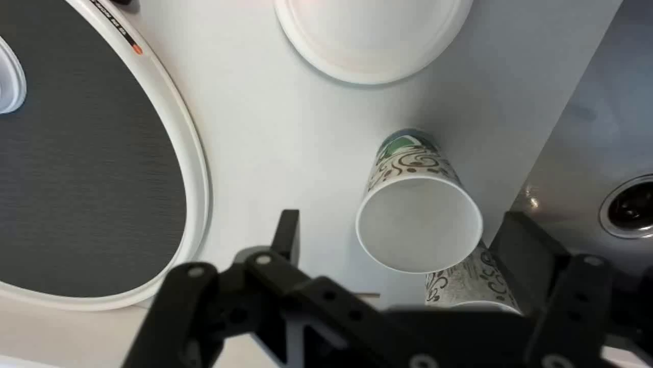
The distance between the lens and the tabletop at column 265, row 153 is 14.9 inches.
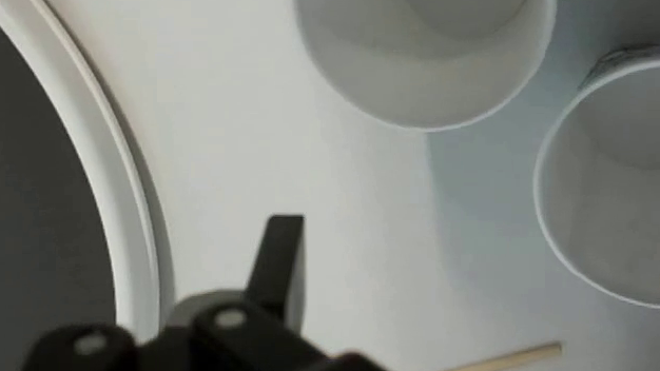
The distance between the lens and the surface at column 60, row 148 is 16.7 inches.
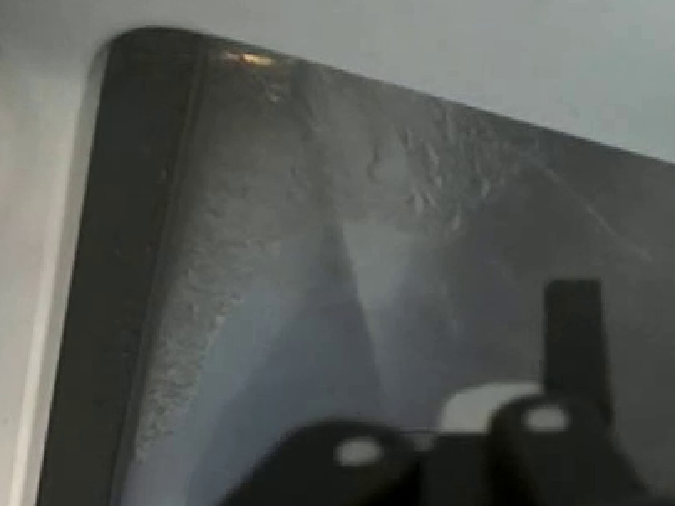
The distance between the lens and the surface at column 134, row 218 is 11.7 inches.
